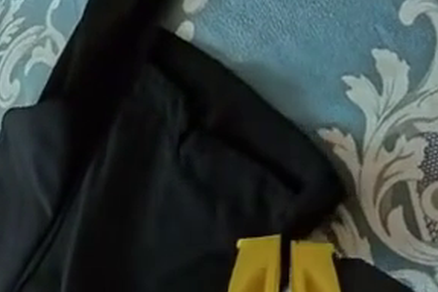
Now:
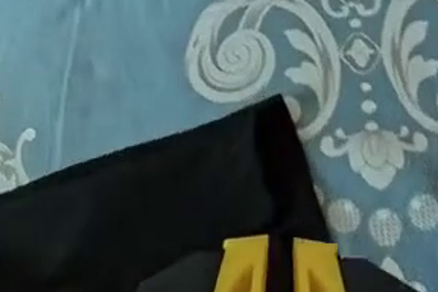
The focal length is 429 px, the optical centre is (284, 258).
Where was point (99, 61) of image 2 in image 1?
out of view
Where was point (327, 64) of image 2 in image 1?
out of view
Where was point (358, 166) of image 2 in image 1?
out of view
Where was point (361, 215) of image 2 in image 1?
out of view
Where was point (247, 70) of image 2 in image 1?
out of view
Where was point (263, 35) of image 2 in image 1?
out of view
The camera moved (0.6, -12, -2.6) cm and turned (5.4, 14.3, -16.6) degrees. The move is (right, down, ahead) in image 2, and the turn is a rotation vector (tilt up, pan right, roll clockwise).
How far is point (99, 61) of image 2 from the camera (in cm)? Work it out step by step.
Match in image 1: out of view, so can't triangulate
Depth by eye ≈ 23.9 cm
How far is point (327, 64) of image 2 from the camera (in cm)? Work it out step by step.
Match in image 1: out of view, so can't triangulate
Depth by eye ≈ 20.6 cm
